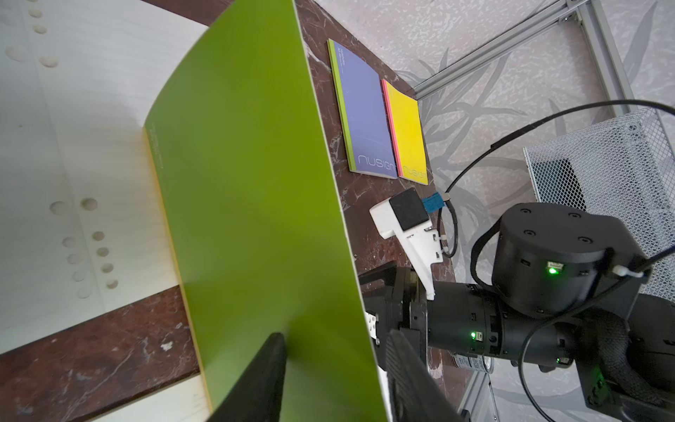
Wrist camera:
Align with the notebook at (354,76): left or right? Right
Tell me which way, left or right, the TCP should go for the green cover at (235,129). Left
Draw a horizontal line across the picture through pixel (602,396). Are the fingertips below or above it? Above
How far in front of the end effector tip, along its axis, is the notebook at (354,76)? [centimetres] Approx. 41.0 cm
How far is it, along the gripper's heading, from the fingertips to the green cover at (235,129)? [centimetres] Approx. 4.4 cm
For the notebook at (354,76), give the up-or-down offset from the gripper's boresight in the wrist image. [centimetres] 9.6 cm up
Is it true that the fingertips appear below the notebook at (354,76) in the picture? Yes
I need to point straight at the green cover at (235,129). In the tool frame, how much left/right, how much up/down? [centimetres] 4.3 cm left; 7.1 cm up
